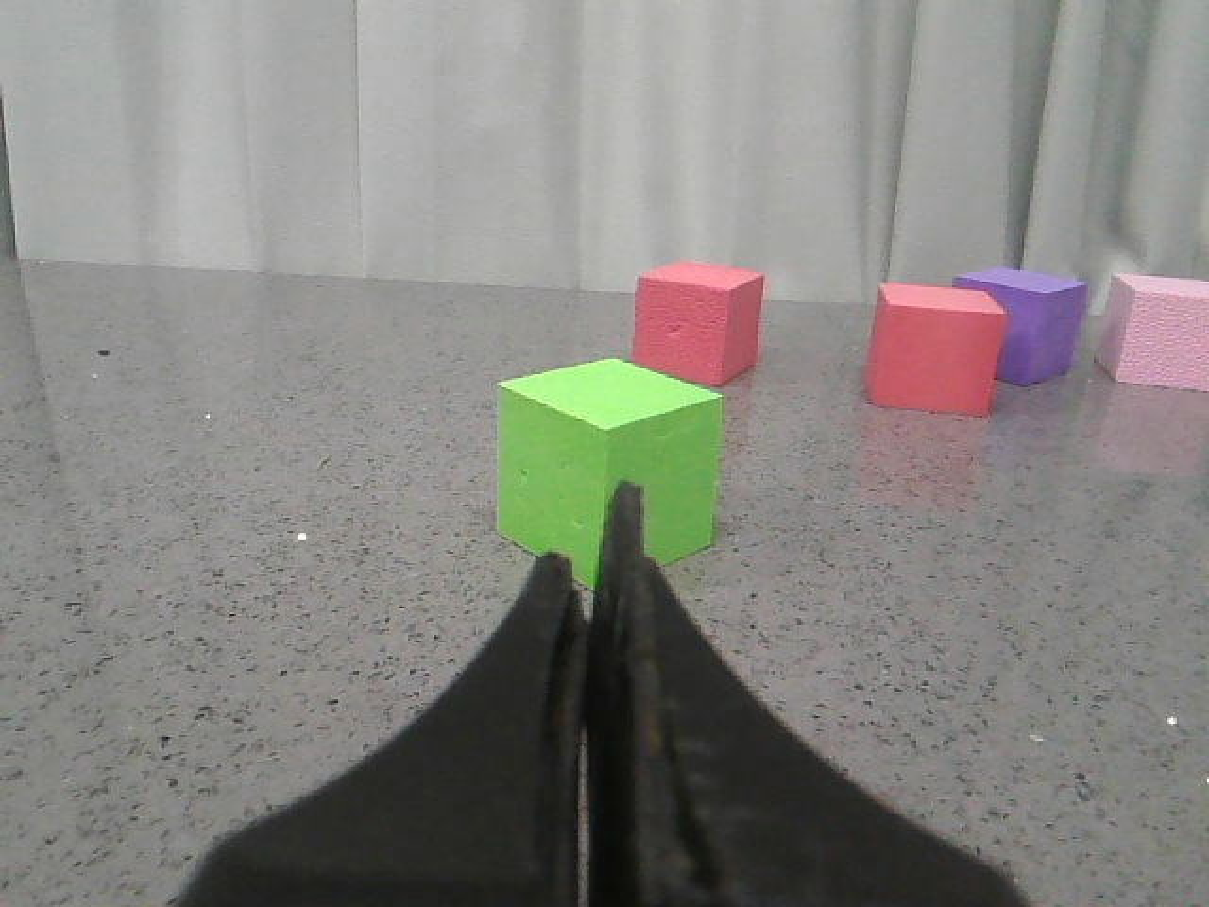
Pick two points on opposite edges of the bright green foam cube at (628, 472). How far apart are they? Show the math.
Actual size ≈ 8.3 cm
Edges: (497, 472), (716, 472)
Size in pixels = 716 - 497 = 219 px
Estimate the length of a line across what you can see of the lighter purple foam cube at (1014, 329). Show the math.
Actual size ≈ 7.4 cm
Edges: (1007, 381), (1022, 270)
Size in pixels = sqrt((1022 - 1007)^2 + (381 - 270)^2) = 112 px
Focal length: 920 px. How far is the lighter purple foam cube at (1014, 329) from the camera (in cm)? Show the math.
Distance from the camera = focal length * actual size / size in pixels = 920 * 7.4 / 112 = 60.8 cm
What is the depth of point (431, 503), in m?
0.385
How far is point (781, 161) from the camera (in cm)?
75.0
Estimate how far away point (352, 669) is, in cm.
27.6
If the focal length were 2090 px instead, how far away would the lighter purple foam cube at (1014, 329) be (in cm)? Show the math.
Distance from the camera = focal length * actual size / size in pixels = 2090 * 7.4 / 112 = 138.1 cm
